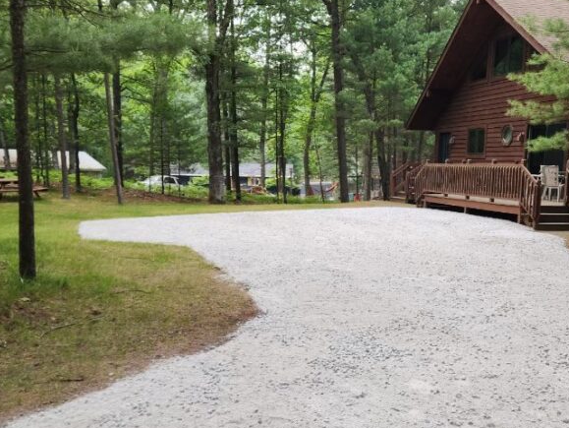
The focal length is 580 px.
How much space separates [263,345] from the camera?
16.4 ft

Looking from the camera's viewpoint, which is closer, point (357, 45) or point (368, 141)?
point (357, 45)

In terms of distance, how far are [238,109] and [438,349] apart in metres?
24.3

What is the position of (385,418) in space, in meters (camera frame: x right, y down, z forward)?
(0.63, 1.27, 3.50)

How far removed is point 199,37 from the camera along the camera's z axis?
9389 mm

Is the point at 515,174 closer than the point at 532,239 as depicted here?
No

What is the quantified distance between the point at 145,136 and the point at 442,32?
19786 millimetres

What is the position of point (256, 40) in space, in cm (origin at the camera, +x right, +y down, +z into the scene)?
(-135, -820, 2850)

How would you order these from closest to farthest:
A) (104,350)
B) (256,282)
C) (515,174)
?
1. (104,350)
2. (256,282)
3. (515,174)

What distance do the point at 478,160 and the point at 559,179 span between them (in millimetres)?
4203

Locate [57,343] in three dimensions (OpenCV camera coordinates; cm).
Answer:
(-195, 112, 494)

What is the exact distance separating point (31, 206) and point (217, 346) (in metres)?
3.09

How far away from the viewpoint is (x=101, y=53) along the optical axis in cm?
776

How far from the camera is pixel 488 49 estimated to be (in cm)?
1975

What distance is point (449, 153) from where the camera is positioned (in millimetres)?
22518

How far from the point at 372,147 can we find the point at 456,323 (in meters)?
31.2

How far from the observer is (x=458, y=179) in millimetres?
17143

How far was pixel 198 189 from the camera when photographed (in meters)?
34.0

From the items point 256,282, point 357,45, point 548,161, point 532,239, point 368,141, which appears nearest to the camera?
point 256,282

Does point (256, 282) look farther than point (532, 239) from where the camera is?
No

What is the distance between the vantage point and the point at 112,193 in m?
25.9

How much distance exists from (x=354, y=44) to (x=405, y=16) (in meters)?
2.75

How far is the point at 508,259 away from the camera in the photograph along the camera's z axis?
30.4ft
